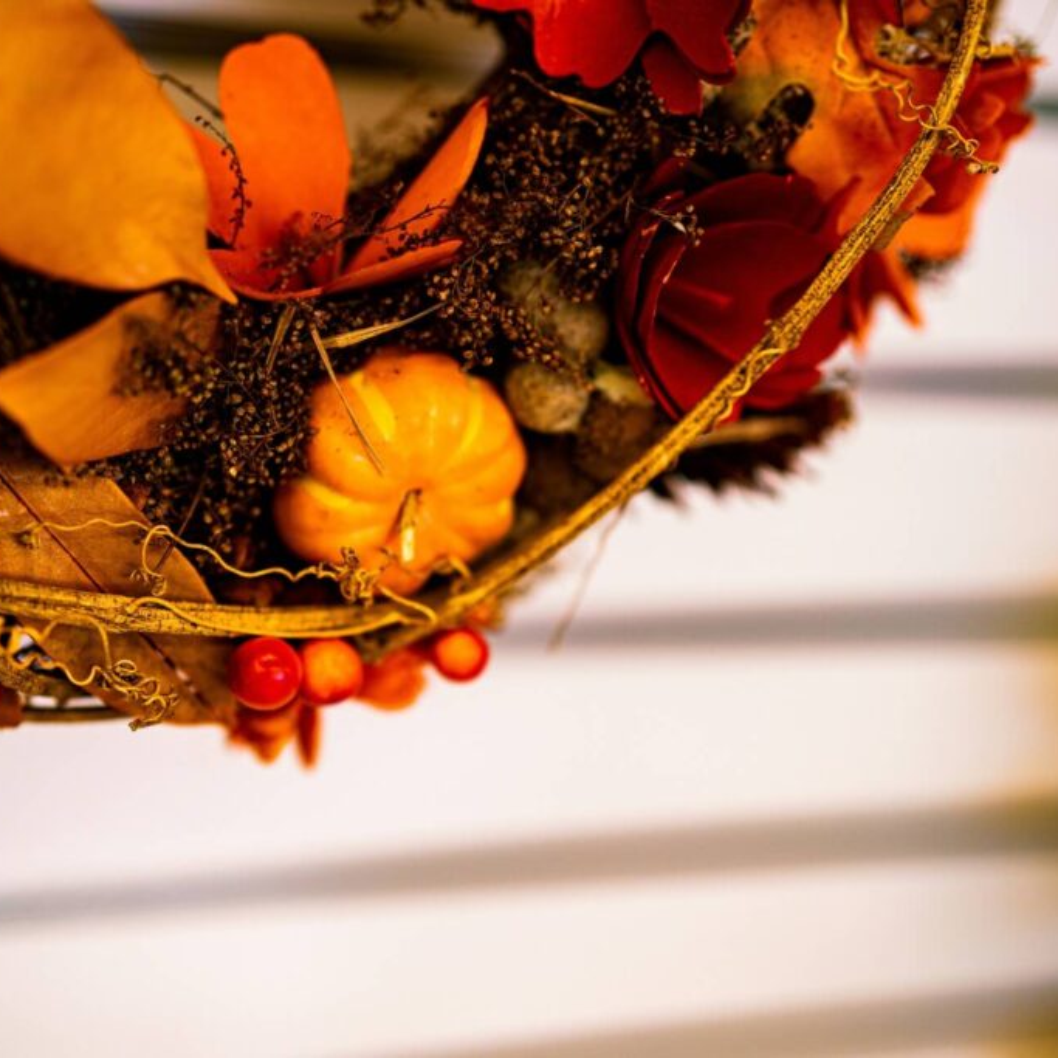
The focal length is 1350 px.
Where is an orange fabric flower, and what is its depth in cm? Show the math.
Pixel: (313, 183)
Opposite edges: (222, 107), (428, 268)
Size in pixels = √((428 − 222)² + (268 − 107)²) = 261 px
True size ≈ 4.4 cm
Depth = focal length × true size / size in pixels = 1350 × 4.4 / 261 = 22.8 cm
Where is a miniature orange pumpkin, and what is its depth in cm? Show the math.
Pixel: (401, 468)
Opposite edges: (291, 547), (504, 401)
Size in pixels = √((504 − 291)² + (547 − 401)²) = 258 px
True size ≈ 4.3 cm
Depth = focal length × true size / size in pixels = 1350 × 4.3 / 258 = 22.5 cm
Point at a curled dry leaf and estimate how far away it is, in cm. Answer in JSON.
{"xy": [95, 563], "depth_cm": 21.8}
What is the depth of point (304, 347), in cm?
21.7
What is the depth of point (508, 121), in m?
0.232
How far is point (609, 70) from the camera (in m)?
0.221
